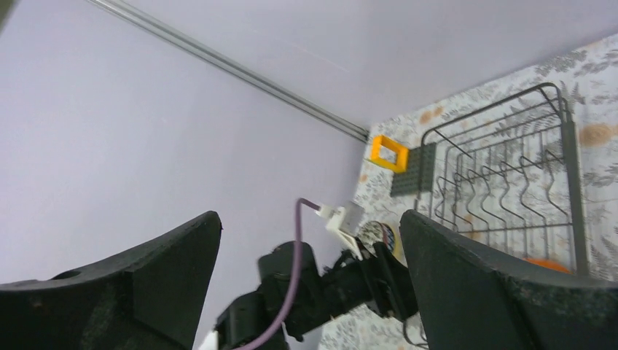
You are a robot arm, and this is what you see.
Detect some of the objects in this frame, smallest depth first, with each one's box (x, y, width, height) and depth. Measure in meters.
1. black wire dish rack: [415, 82, 174, 194]; 0.589 m
2. dark green square: [391, 143, 45, 54]; 0.801 m
3. yellow plastic frame: [369, 135, 40, 38]; 0.830 m

